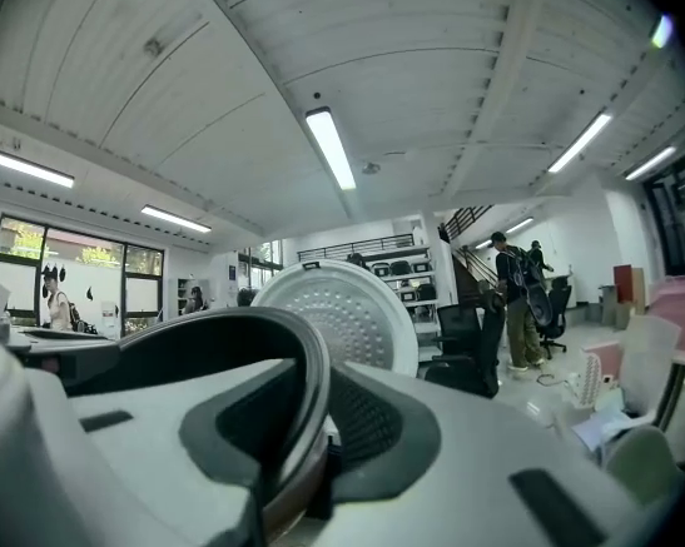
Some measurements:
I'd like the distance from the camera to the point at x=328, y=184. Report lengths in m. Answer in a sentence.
The camera sees the point at x=328, y=184 at a depth of 2.7 metres.
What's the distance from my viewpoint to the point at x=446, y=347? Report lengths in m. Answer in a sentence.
The point at x=446, y=347 is at a depth of 2.0 metres.
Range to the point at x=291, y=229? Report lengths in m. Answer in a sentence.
The camera's distance to the point at x=291, y=229 comes out to 3.9 metres.
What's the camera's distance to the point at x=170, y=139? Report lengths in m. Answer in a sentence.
Measured from the camera, the point at x=170, y=139 is 1.2 metres away.
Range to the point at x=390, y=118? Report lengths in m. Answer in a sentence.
The point at x=390, y=118 appears at a camera distance of 1.6 metres.
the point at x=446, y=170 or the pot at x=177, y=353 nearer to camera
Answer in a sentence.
The point at x=446, y=170 and the pot at x=177, y=353 differ in depth, and the closer of them is the pot at x=177, y=353.
